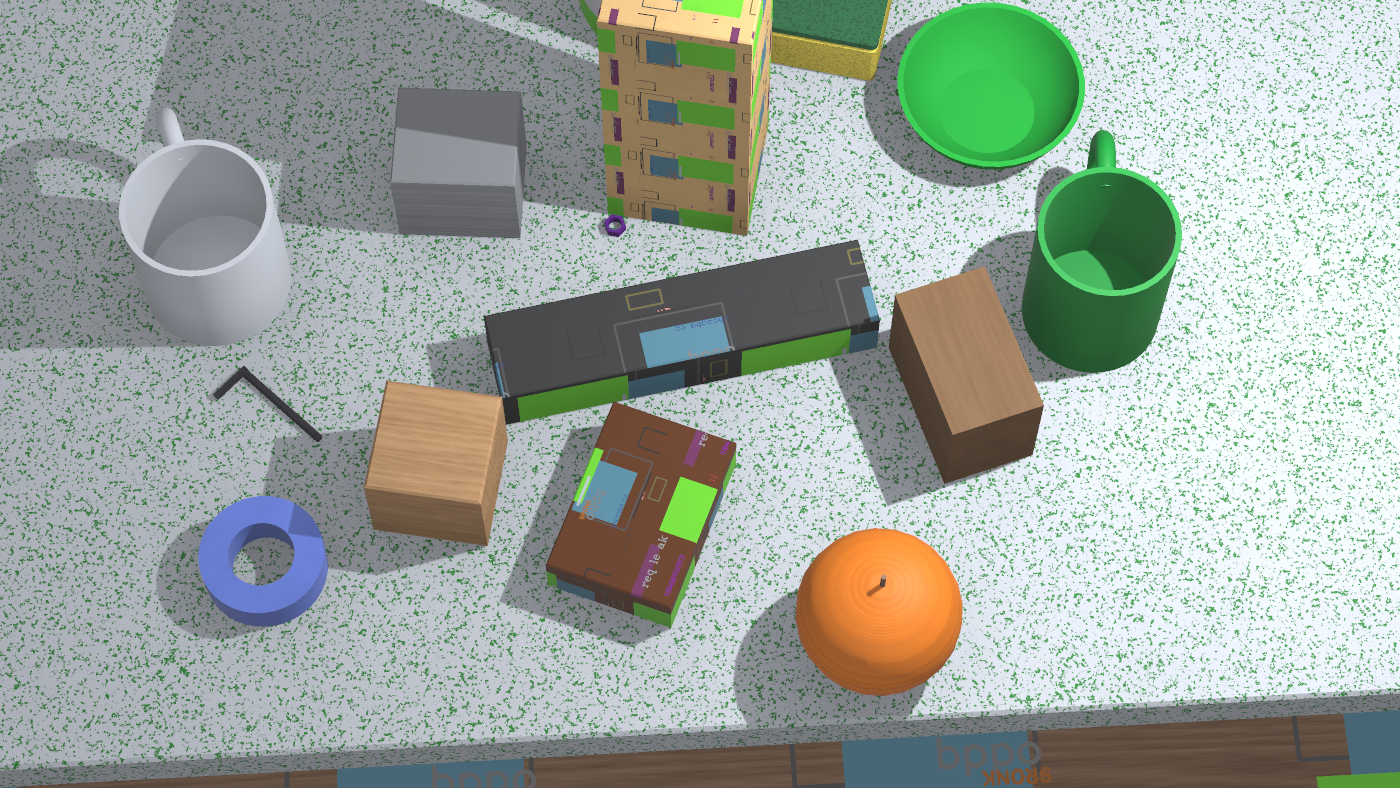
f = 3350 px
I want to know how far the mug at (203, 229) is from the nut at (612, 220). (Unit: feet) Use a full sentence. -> The nut at (612, 220) lies at a distance from the mug at (203, 229) of about 0.7 ft.
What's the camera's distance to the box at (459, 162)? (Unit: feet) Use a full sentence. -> In camera coordinates, the box at (459, 162) has a depth of 5.4 ft.
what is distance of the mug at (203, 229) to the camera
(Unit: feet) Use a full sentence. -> From where the picture was taken, the mug at (203, 229) is about 5.5 ft away.
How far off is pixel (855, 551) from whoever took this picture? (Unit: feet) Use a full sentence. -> The camera's distance to pixel (855, 551) comes out to 5.1 ft.
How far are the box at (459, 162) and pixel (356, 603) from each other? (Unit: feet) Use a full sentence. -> In the real scene, the box at (459, 162) and pixel (356, 603) are separated by 0.7 ft, point to point.
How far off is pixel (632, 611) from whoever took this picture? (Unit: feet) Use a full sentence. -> The z-distance from the camera to pixel (632, 611) is 5.3 ft.
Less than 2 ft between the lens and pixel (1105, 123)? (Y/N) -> N
